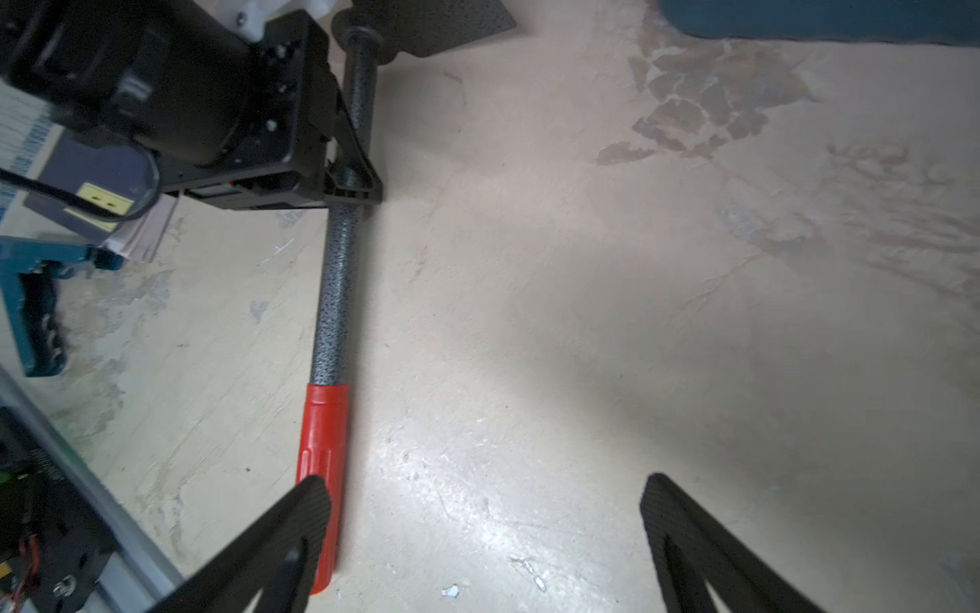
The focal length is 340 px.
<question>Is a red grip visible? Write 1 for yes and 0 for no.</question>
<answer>1</answer>
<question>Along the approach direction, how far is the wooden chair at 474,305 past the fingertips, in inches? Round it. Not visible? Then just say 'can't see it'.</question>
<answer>can't see it</answer>
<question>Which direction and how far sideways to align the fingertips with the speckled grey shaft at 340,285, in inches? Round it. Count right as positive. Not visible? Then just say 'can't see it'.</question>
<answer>-4</answer>
